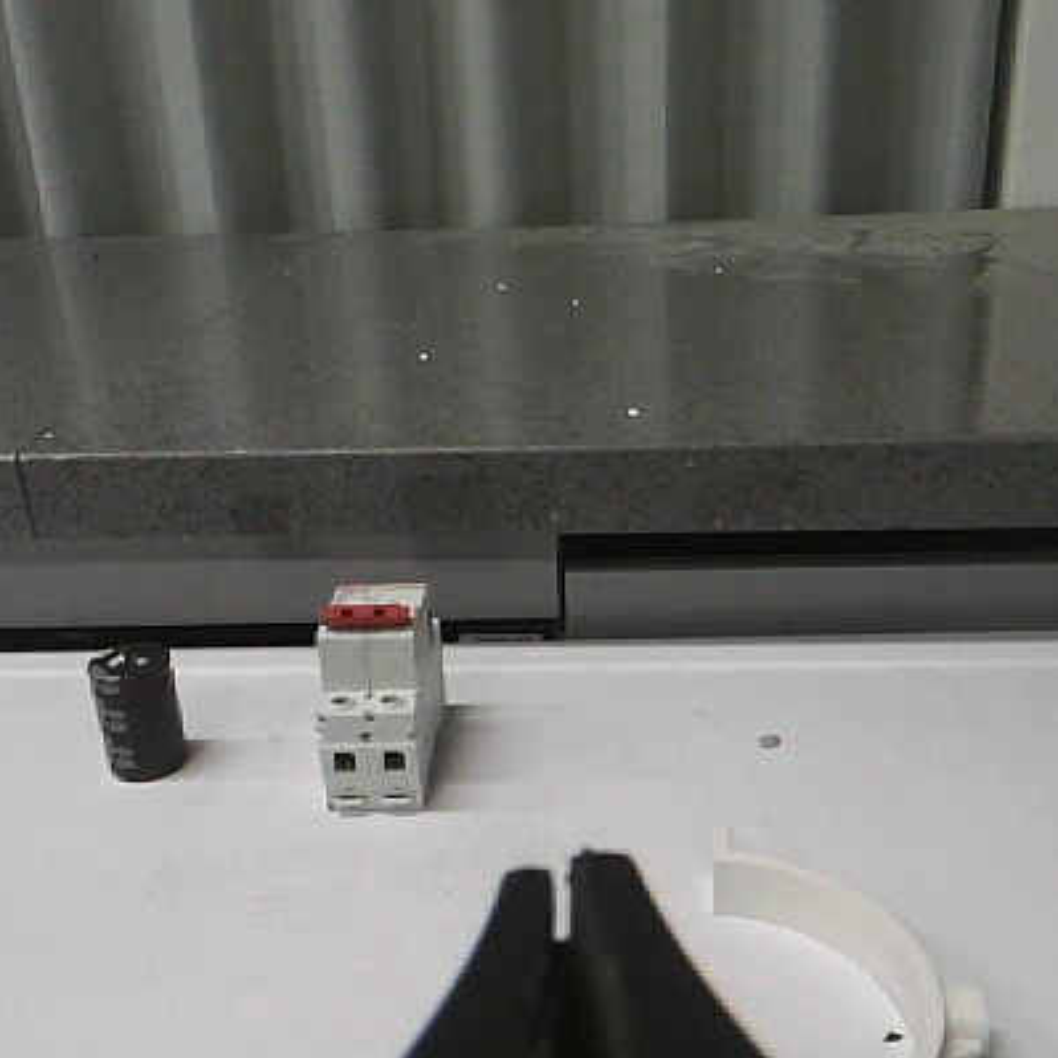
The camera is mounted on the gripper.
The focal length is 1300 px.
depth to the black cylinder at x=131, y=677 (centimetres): 48.8
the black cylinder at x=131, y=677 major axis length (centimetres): 5.2
